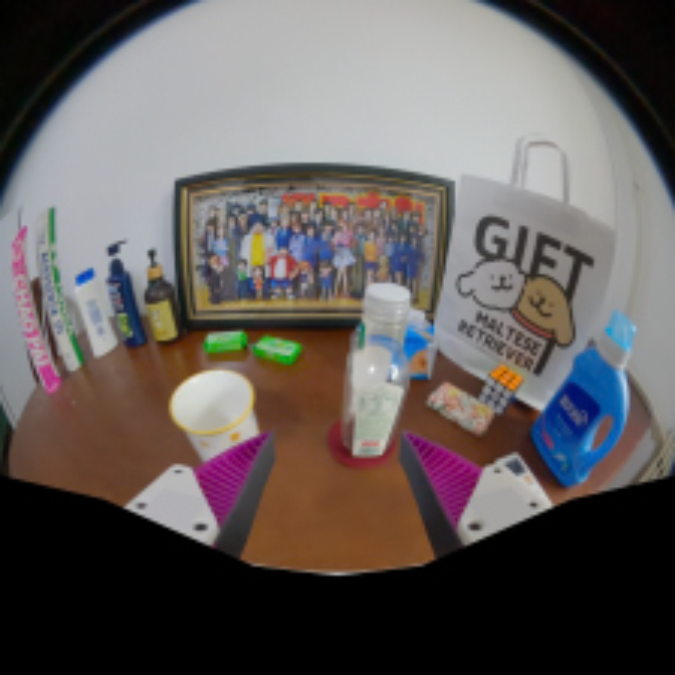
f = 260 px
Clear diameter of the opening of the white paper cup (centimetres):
8.9
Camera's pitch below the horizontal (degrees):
32
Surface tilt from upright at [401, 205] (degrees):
11
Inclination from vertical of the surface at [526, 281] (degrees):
3
